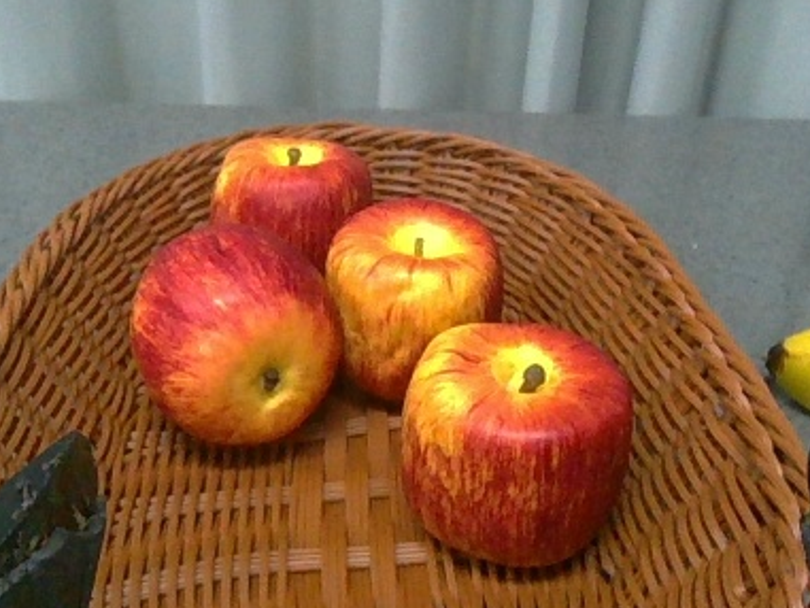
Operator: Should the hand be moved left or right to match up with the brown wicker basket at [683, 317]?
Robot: right
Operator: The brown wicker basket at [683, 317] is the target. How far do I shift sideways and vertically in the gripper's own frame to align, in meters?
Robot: 0.098 m right, then 0.086 m down
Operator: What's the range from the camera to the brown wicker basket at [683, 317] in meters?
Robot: 0.279 m
